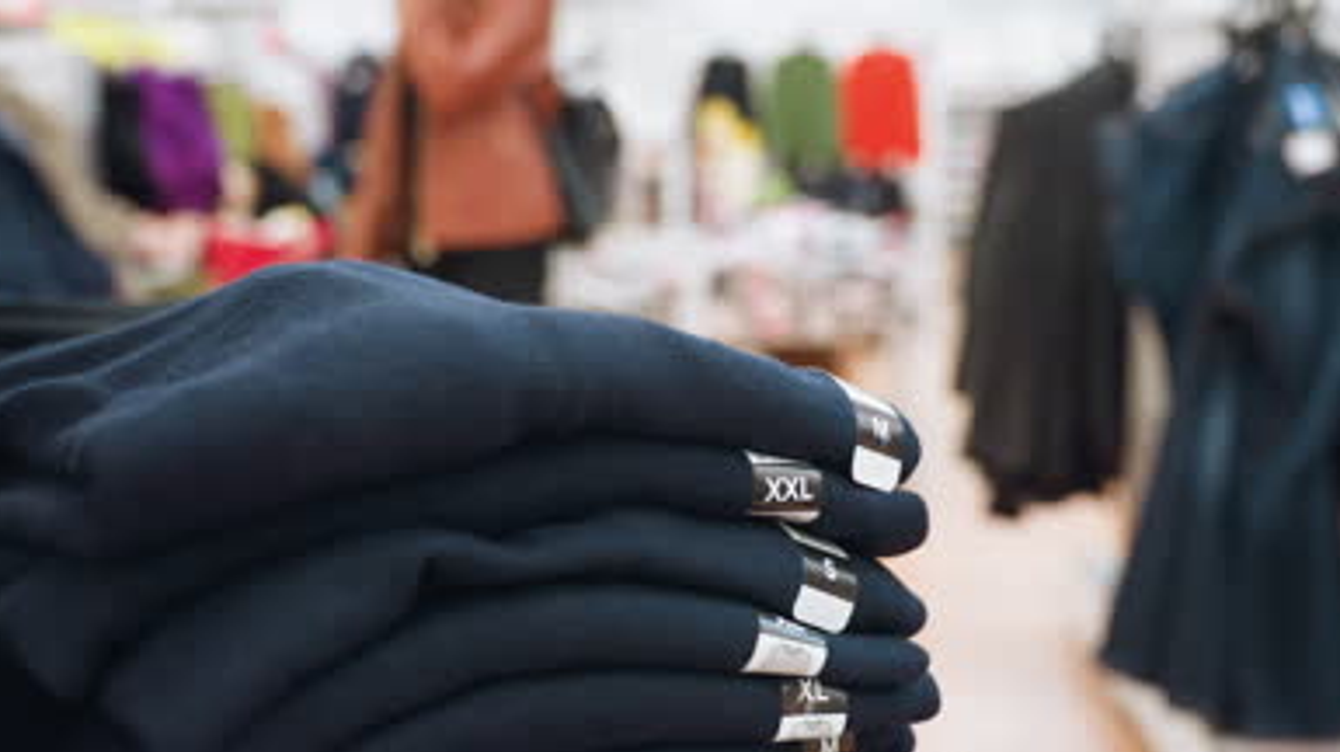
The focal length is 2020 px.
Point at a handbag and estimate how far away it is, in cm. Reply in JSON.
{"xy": [586, 165], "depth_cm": 426.0}
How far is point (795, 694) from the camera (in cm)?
207.4
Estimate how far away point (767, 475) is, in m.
2.068
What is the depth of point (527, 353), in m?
1.982
